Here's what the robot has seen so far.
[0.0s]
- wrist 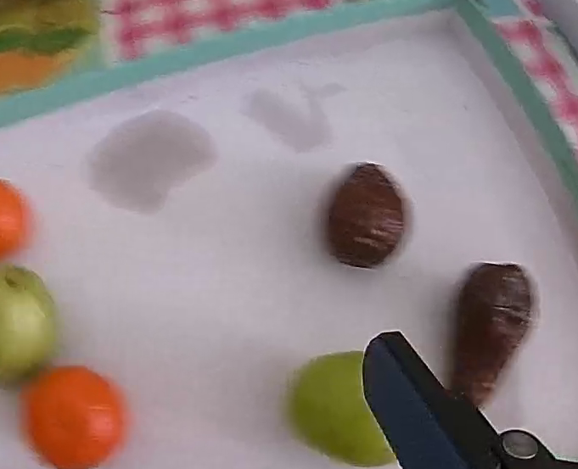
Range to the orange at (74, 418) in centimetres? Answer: Approximately 15.5 centimetres
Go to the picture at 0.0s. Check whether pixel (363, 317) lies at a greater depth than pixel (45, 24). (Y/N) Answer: N
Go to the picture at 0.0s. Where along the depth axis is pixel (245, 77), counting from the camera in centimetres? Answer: Approximately 24.2 centimetres
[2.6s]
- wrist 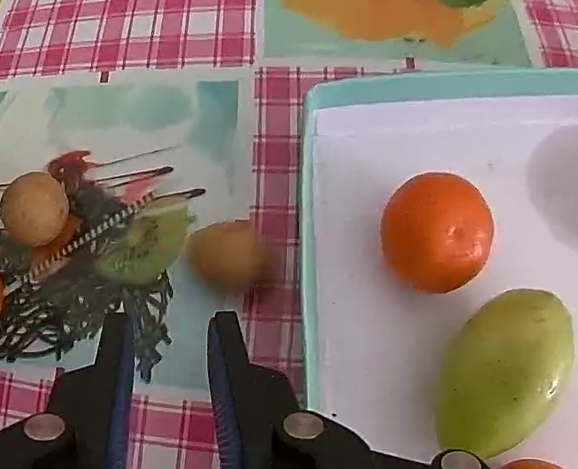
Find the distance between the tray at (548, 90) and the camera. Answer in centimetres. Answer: Approximately 16.9 centimetres
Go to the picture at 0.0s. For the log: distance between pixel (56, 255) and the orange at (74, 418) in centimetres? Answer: Approximately 8.0 centimetres
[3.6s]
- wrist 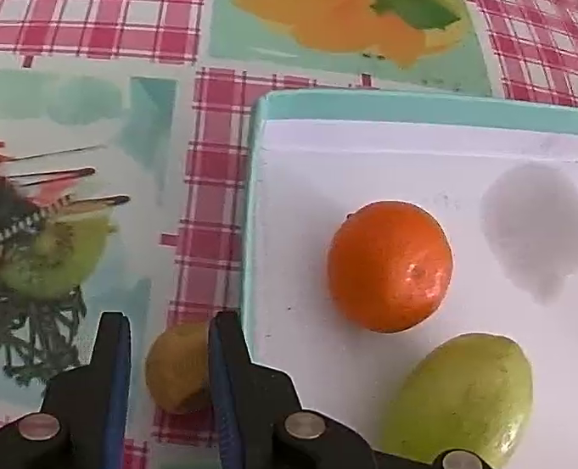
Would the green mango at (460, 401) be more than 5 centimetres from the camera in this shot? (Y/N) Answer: Y
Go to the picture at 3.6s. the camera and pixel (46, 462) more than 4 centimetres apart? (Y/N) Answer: Y
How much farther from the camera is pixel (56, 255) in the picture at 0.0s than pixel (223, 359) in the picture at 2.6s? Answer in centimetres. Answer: 10.6 centimetres
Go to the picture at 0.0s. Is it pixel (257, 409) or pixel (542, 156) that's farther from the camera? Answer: Pixel (542, 156)
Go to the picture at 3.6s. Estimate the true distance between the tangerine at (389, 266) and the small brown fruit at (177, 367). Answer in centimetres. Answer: Approximately 6.0 centimetres
